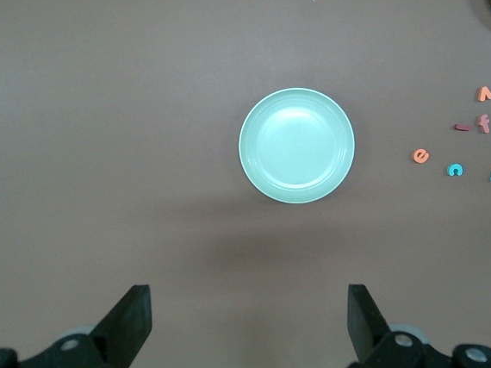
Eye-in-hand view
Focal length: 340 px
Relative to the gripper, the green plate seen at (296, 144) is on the right.
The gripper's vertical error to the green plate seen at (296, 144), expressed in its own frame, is 2.5 inches up.
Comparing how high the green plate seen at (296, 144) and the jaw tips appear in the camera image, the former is higher.
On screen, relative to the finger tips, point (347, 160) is higher.
